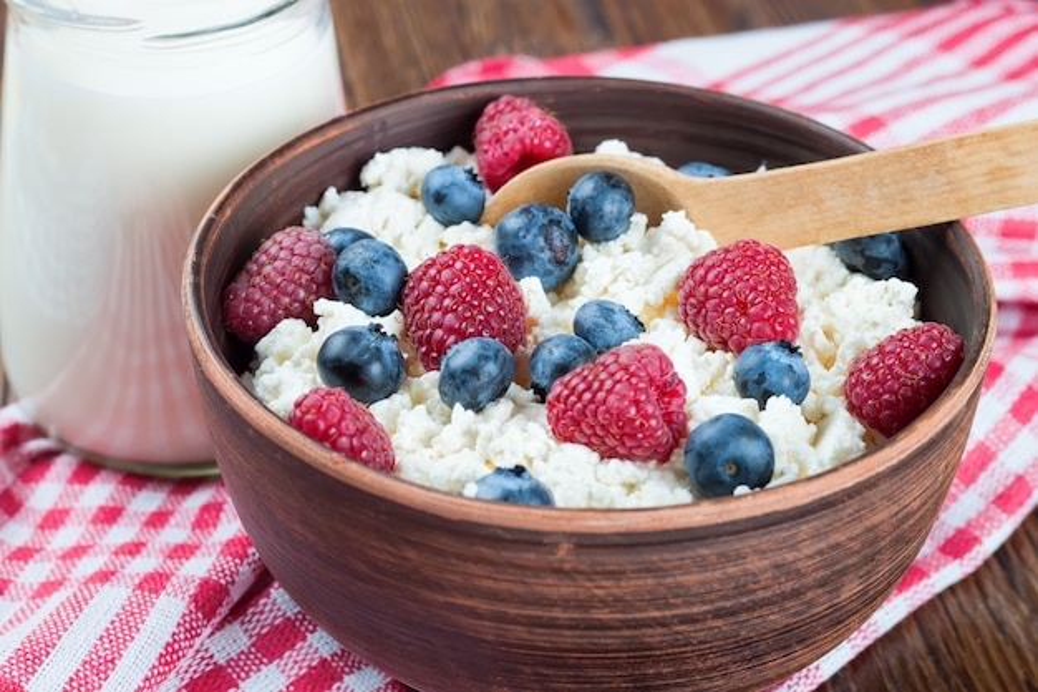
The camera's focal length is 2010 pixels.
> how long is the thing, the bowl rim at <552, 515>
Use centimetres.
12.6cm.
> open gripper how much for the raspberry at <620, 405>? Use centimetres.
1.9cm.
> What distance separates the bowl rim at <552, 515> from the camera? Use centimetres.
31.6cm.
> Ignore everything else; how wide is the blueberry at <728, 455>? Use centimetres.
1.5cm.
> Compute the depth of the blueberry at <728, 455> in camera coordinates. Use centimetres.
33.4cm.
